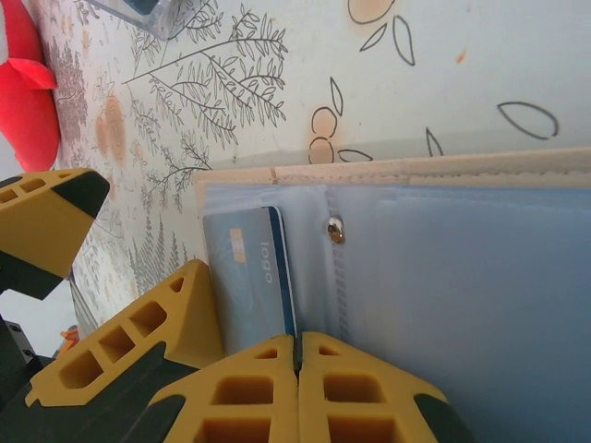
**Question:** How far does the credit card near (250, 278) sit to either side of the jaws? Use a full sentence.
**Answer:** The side offset from the fingertips to the credit card near (250, 278) works out to 1.5 centimeters to the left.

**Question:** How far apart are the jaw tips and the card holder near (443, 278)? Use a full sentence.
**Answer:** The gap from the gripper tips to the card holder near (443, 278) is around 4.2 centimeters.

**Question:** How far ahead of the fingertips, in the direction they point, is the credit card near (250, 278)? Use a full sentence.
**Answer:** The credit card near (250, 278) lies ahead of the gripper tips, along the gripper axis, by 2.7 centimeters.

